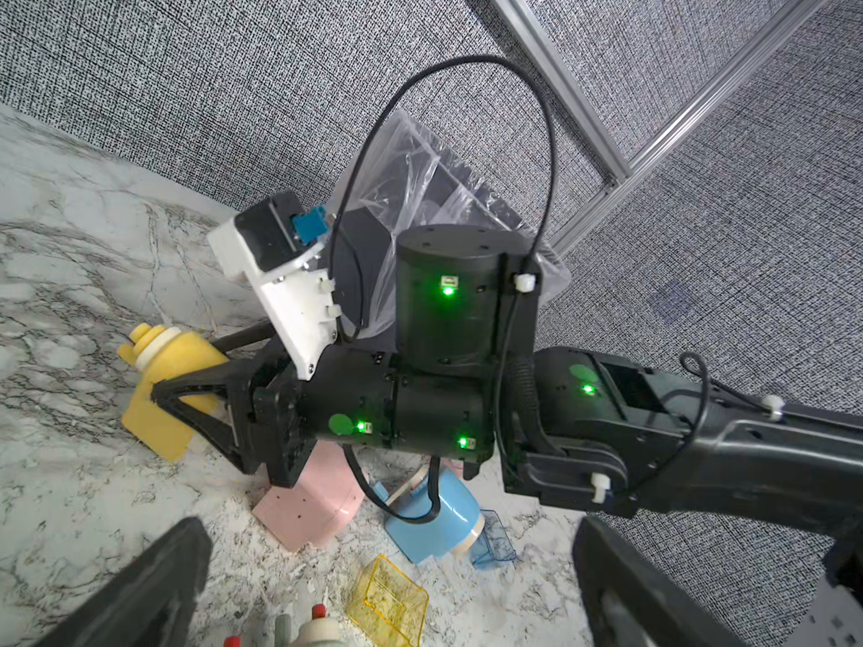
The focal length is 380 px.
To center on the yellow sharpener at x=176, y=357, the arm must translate left.
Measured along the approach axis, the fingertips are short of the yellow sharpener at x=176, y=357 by 14.3 cm.
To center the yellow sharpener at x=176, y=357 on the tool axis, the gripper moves 13.3 cm left and 4.0 cm down.
